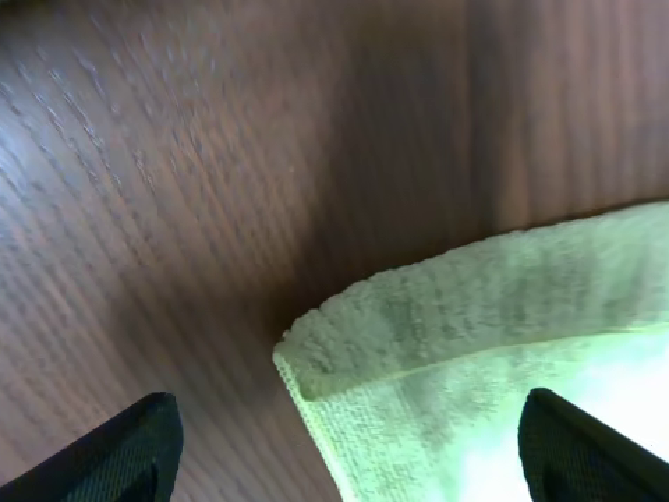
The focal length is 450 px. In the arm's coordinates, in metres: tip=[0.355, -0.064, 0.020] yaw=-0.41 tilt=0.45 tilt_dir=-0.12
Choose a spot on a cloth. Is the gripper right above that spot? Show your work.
Cloth: at (604, 308)
Going straight down, the gripper lands at: (296, 352)
Gap right in the picture: about 0.113 m
Gap up in the picture: about -0.007 m, after correcting for the viewing angle (in raw pixels, the point is above the landing spot)
Picture right, in the arm's axes = (cos(yaw), sin(yaw)) = (cos(-0.41), sin(-0.41)) = (0.917, -0.399)
Picture up, in the arm's axes = (-sin(yaw), cos(yaw)) = (0.399, 0.917)
Move = gap right * picture right + gap up * picture up = 0.113 * (0.917, -0.399) + (-0.007) * (0.399, 0.917) = (0.101, -0.052) m
New position = tip + move = (0.355, -0.064) + (0.101, -0.052) = (0.456, -0.116) m
Distance to move = sqrt(0.101^2 + (-0.052)^2) = 0.114 m
Lined up (within 0.02 m)? 0.114 >= 0.02, so no
